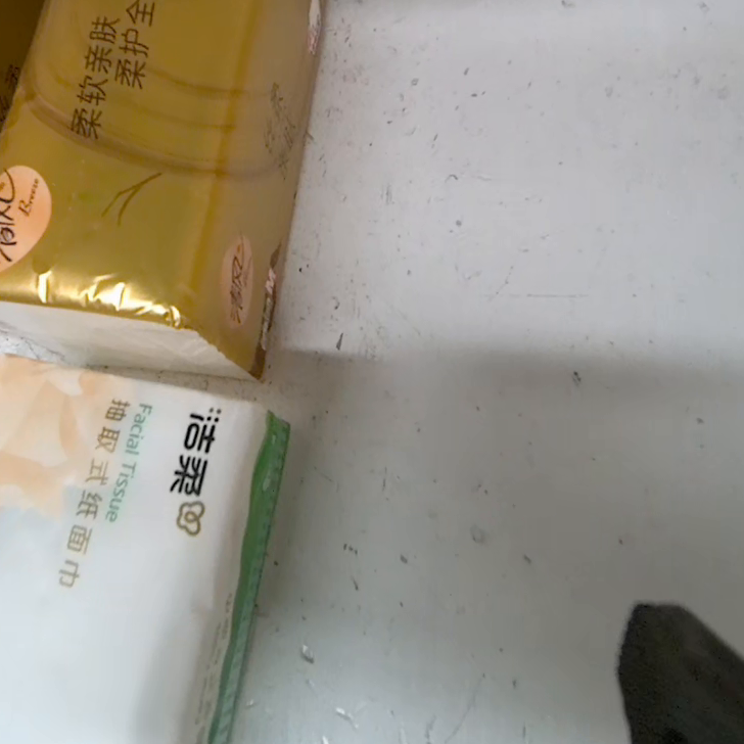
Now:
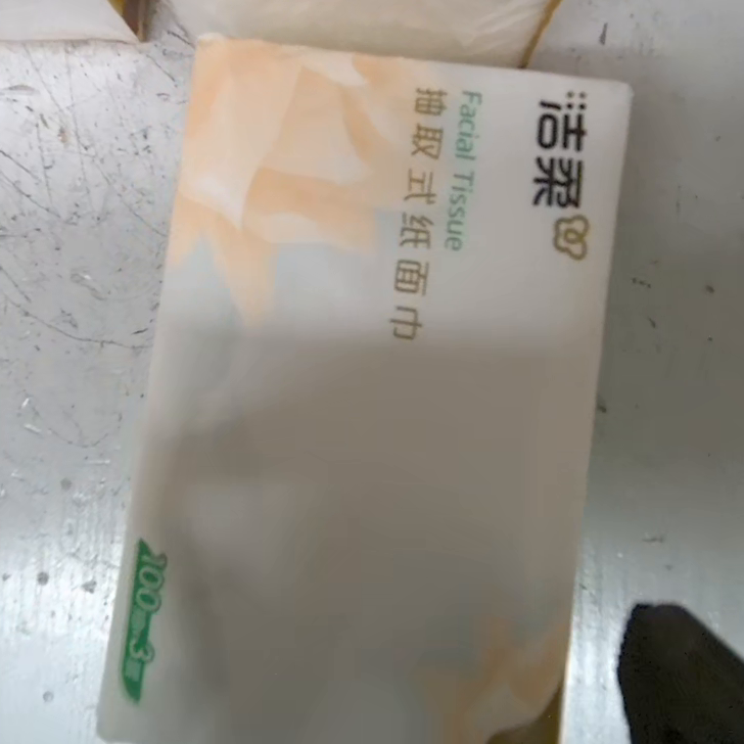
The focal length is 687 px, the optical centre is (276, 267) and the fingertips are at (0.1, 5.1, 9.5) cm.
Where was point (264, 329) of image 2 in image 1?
out of view
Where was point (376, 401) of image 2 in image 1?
[40, 633]
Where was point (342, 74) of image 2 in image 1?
[69, 386]
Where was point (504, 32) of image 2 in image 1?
[204, 355]
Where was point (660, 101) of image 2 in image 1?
[375, 398]
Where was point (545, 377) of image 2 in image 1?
[151, 628]
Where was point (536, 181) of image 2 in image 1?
[175, 473]
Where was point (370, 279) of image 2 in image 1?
[53, 538]
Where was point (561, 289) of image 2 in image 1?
[176, 557]
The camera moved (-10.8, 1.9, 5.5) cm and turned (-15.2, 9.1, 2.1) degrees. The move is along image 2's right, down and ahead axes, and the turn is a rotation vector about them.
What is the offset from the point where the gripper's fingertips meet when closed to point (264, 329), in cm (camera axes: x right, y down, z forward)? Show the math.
Match in image 1: out of view, so can't triangulate
Depth ~ 13.6 cm
Right of the camera = (x - centre x) * depth / focal length = (264 - 276) * 13.6 / 687 = -0.2 cm
Down from the camera = (y - centre y) * depth / focal length = (329 - 267) * 13.6 / 687 = 1.2 cm
Offset = (right, down, depth) - fingertips = (-0.2, 1.2, 13.6) - (0.1, 5.1, 9.5) = (-0.3, -3.9, 4.1) cm
If I closed now, would that point be between the fingertips? no
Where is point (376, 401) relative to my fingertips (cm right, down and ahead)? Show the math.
Match in image 1: (40, 633)
Lens distortion: small
With the camera's turn undone = (40, 633) rotated by (15.2, -9.1, -2.1) degrees = (-49, 449)
Shift in x = -49 - 376 = -425 px
Pixels from centre = -49 - 276 = -325 px
Depth = (focal length * move right - pixels from centre * move ahead) / shift = (687 * (-10.8) - (-325) * 5.5) / (-425) = (-7419.6 - (-1787.5)) / (-425) = -5632.1 / (-425) = 13.3 cm
Right of the camera ~ 1.9 cm
Down from the camera ~ 2.4 cm
Offset = (right, down, depth) - fingertips = (1.9, 2.4, 13.3) - (0.1, 5.1, 9.5) = (1.8, -2.7, 3.8) cm
If I closed now, would that point be between the fingertips? no
